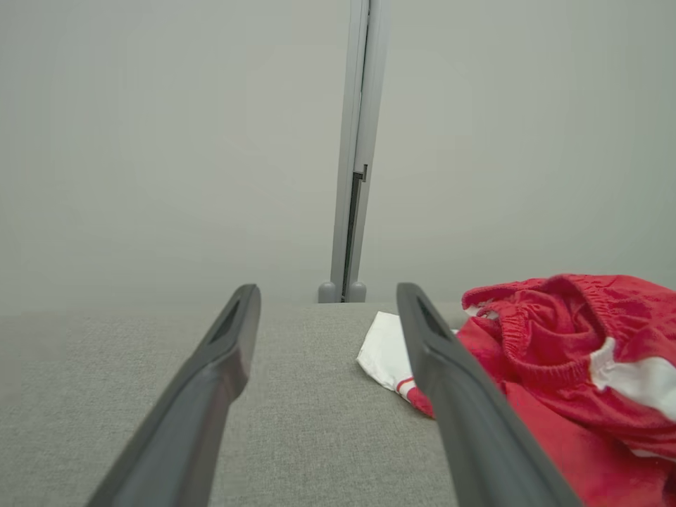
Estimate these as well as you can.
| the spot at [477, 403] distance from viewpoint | 2.6 inches |
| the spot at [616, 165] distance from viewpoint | 30.9 inches |
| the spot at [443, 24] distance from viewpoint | 24.7 inches |
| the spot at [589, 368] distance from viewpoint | 8.9 inches |
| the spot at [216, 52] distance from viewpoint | 22.9 inches |
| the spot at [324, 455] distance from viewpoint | 8.9 inches |
